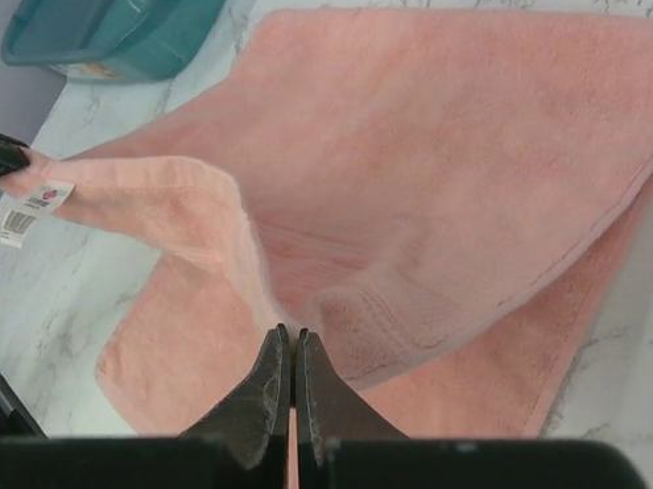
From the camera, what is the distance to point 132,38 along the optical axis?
50.1cm

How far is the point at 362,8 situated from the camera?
456 mm

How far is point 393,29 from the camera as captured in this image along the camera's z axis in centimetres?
42.6

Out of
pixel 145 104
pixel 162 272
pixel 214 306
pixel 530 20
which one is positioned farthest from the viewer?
pixel 145 104

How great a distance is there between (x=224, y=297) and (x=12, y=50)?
0.526 meters

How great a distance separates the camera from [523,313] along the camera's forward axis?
29.1 centimetres

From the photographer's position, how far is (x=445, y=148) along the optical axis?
14.07 inches

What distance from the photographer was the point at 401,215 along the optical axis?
35.0cm

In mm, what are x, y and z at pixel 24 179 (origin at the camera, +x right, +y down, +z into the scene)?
(-190, -41, 317)

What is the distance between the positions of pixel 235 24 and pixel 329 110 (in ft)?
0.670

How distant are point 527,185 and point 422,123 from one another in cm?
9.4

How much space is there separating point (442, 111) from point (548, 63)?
0.234 ft

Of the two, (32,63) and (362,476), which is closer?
(362,476)

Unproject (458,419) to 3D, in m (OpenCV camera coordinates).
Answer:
(0.073, 0.098, 0.286)

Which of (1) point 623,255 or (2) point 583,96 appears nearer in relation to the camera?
(1) point 623,255

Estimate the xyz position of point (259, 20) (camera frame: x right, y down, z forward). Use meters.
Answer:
(-0.070, -0.231, 0.539)

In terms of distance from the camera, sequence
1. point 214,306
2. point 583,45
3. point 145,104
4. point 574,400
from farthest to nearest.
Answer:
1. point 145,104
2. point 214,306
3. point 583,45
4. point 574,400

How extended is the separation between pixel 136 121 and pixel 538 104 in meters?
0.439

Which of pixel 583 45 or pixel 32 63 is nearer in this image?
pixel 583 45

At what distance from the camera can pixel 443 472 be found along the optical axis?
0.033 metres

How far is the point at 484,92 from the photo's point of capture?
1.182 feet

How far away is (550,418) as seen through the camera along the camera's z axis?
0.264 metres

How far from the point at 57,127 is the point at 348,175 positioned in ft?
1.676
